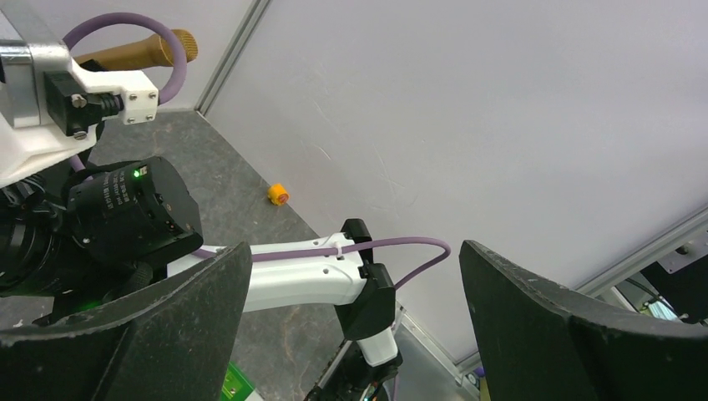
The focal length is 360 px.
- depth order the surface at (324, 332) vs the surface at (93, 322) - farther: The surface at (324, 332)
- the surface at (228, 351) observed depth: 121 millimeters
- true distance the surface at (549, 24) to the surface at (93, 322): 856 millimeters
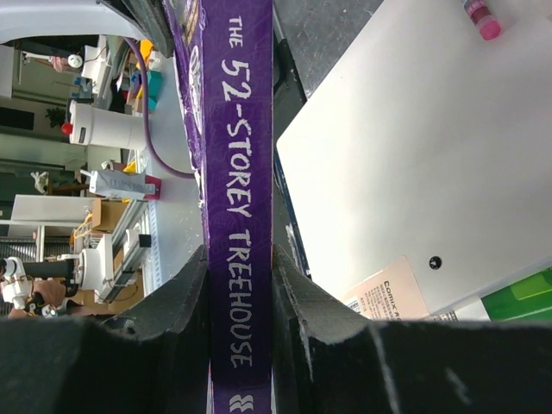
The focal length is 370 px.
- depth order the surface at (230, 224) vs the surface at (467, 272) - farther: The surface at (467, 272)
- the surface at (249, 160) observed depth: 105 millimeters
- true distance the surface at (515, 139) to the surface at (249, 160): 169 millimeters
